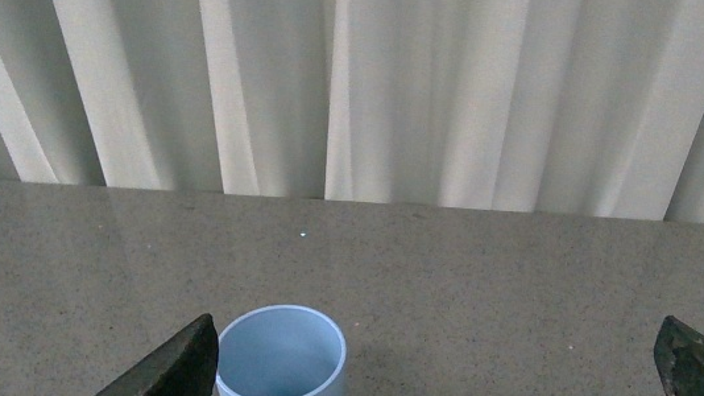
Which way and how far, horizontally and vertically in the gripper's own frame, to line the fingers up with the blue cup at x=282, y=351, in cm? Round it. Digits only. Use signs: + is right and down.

(-8, 18)

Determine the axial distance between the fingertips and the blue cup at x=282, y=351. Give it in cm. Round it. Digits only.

19

